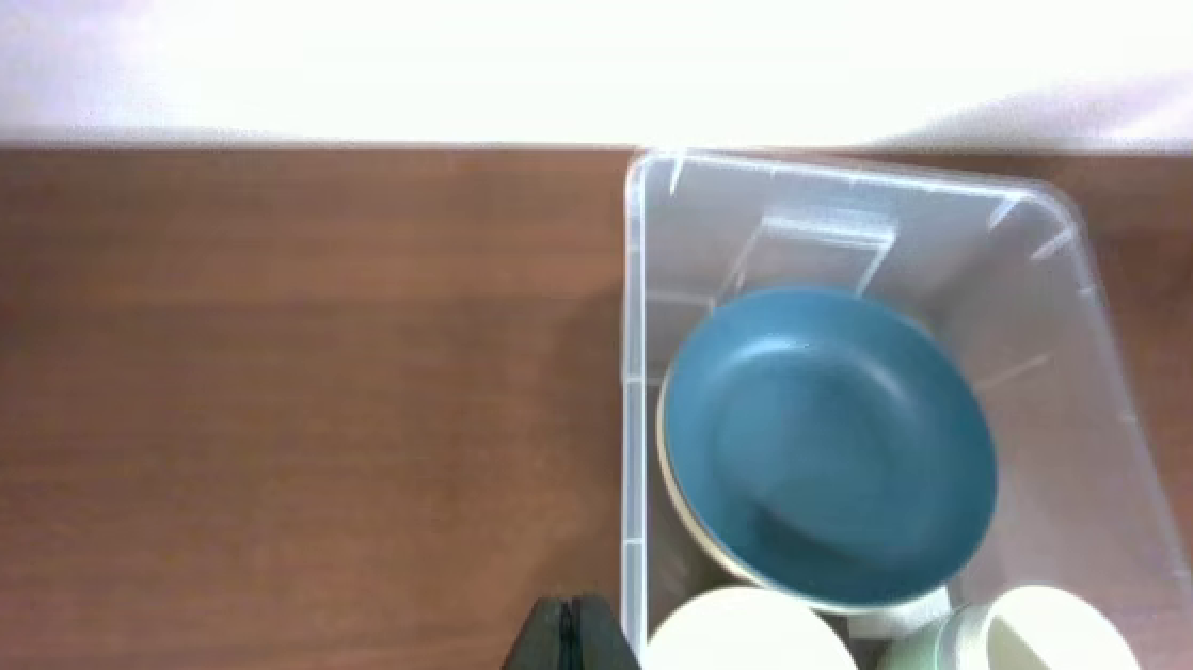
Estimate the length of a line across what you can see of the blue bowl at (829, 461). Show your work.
Real size ≈ 20.4 cm
Edge pixels: (666, 381), (991, 515)
Apparent size = √((991 - 666)² + (515 - 381)²) = 352 px
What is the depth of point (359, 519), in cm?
43.4
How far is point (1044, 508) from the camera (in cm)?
41.6
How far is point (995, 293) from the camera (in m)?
0.467
